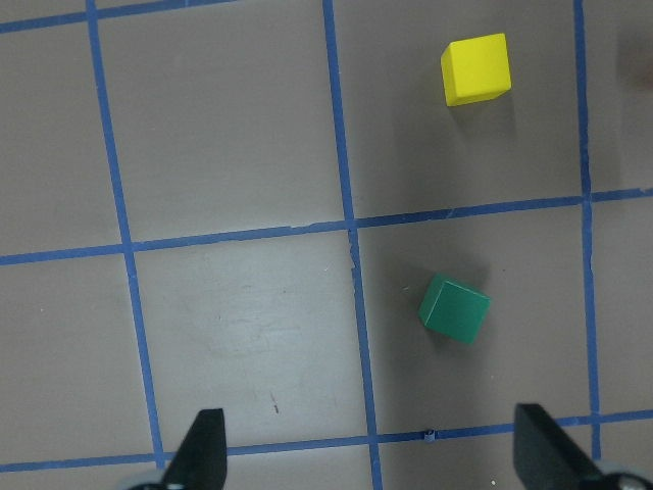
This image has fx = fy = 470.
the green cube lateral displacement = 10cm to the right
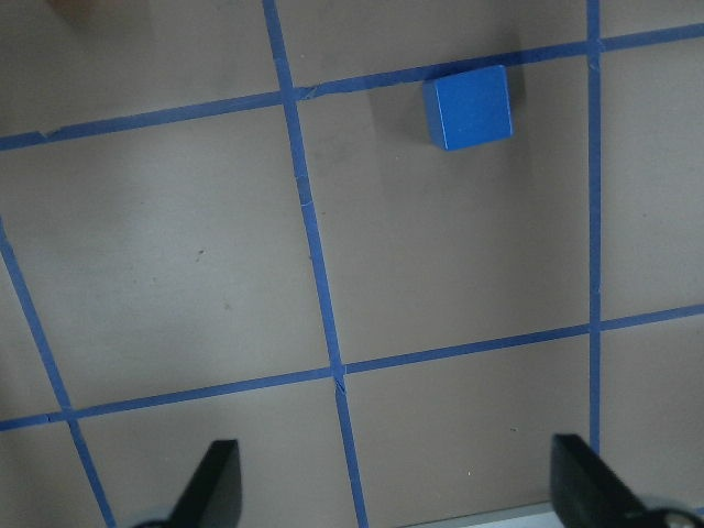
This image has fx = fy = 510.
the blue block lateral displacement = 7cm to the right
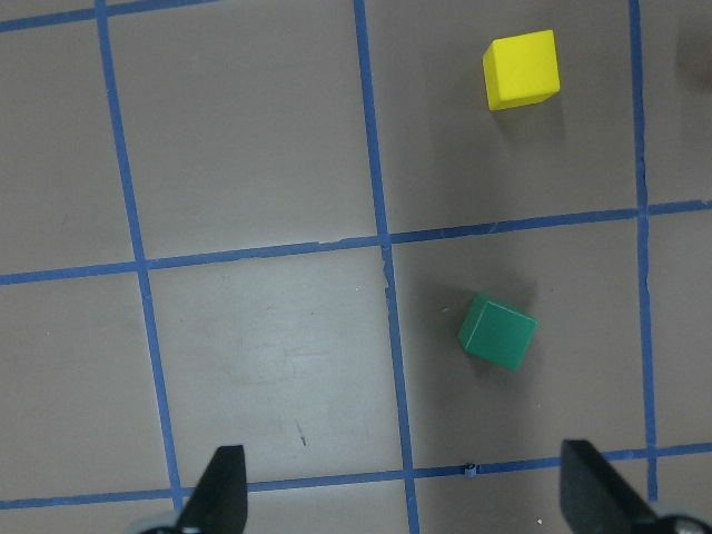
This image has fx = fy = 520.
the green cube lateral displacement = 10cm to the right
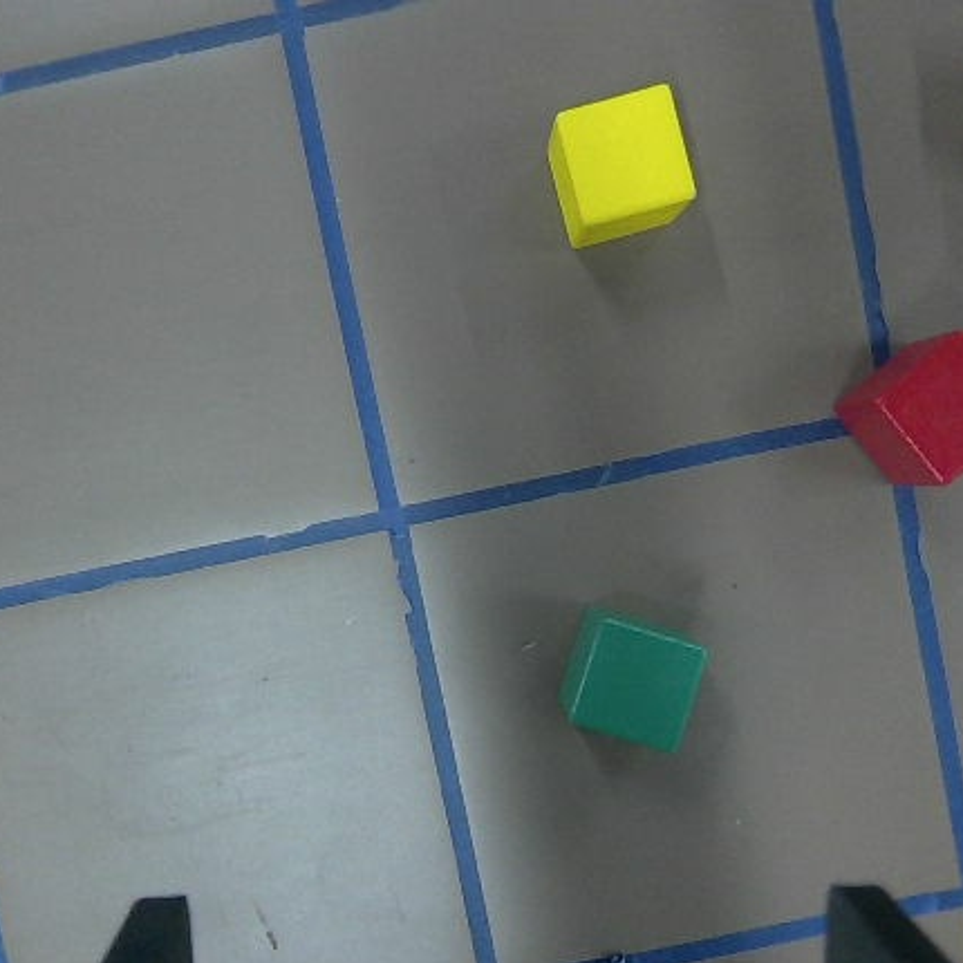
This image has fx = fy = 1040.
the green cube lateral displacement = 8cm to the right
